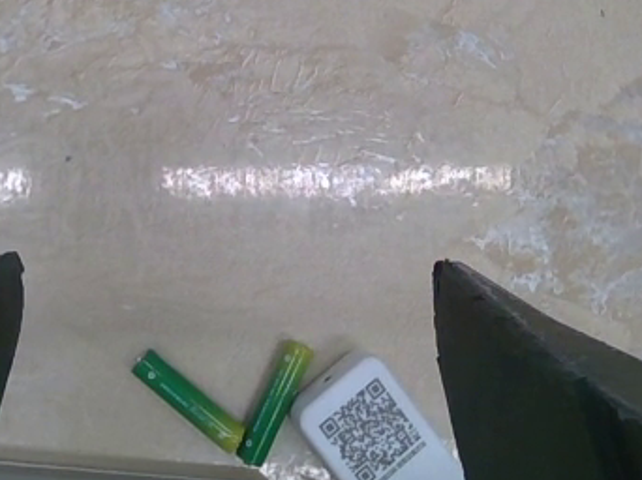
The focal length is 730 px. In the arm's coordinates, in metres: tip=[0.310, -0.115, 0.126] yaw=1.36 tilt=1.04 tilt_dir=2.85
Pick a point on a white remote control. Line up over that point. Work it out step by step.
White remote control: pixel (355, 415)
Spot straight below the gripper: (191, 287)
Offset right in the picture ≈ 0.053 m
Offset up in the picture ≈ -0.042 m
Picture right, in the arm's axes = (cos(yaw), sin(yaw)) = (cos(1.36), sin(1.36)) = (0.209, 0.978)
Picture up, in the arm's axes = (-sin(yaw), cos(yaw)) = (-0.978, 0.209)
Move = offset right × picture right + offset up × picture up = 0.053 × (0.209, 0.978) + (-0.042) × (-0.978, 0.209) = (0.052, 0.043) m
Target = tip + move = (0.310, -0.115) + (0.052, 0.043) = (0.362, -0.072) m
Length of the move = √(0.052² + 0.043²) = 0.067 m
Lined up to begin with (within 0.02 m)? 0.067 ≥ 0.02, so no
